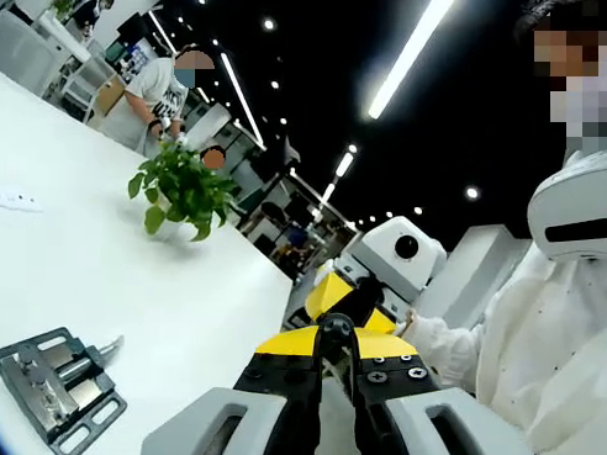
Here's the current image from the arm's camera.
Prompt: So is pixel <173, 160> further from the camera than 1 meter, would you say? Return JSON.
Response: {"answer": false}

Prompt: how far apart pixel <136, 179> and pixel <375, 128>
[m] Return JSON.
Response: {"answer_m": 3.47}

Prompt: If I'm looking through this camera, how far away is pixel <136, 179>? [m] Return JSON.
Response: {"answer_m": 0.64}

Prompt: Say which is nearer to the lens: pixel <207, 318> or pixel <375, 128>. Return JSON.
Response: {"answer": "pixel <207, 318>"}

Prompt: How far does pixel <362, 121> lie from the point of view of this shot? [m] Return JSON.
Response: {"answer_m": 3.58}

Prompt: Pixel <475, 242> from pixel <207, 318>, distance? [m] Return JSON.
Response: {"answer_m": 3.10}

